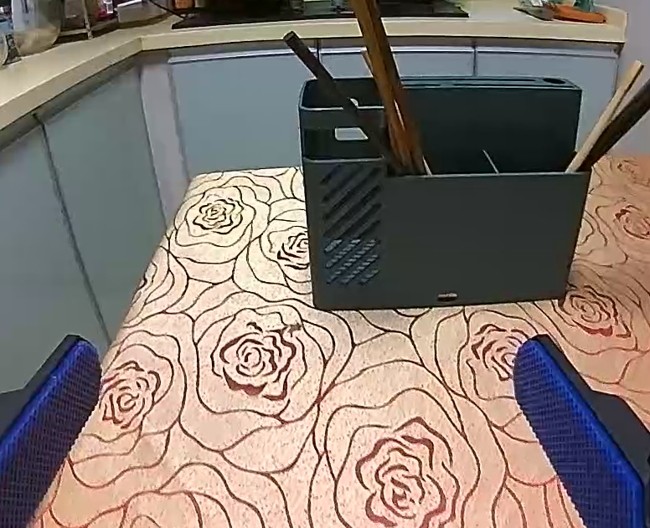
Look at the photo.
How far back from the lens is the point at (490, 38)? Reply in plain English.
The point at (490, 38) lies at roughly 1.066m from the camera.
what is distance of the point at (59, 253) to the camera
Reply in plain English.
The camera sees the point at (59, 253) at a depth of 0.854m.
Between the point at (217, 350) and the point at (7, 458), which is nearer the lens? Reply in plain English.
Of the point at (7, 458) and the point at (217, 350), the lower depth value goes to the point at (7, 458).
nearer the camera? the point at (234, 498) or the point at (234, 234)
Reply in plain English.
Of the point at (234, 498) and the point at (234, 234), the lower depth value goes to the point at (234, 498).
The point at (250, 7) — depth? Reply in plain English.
The distance between the lens and the point at (250, 7) is 1.275m.
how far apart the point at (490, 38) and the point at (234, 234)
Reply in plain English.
The real-world distance between the point at (490, 38) and the point at (234, 234) is approximately 0.874m.
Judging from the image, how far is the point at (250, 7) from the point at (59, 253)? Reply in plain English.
The vector from the point at (250, 7) to the point at (59, 253) has a length of 0.853m.
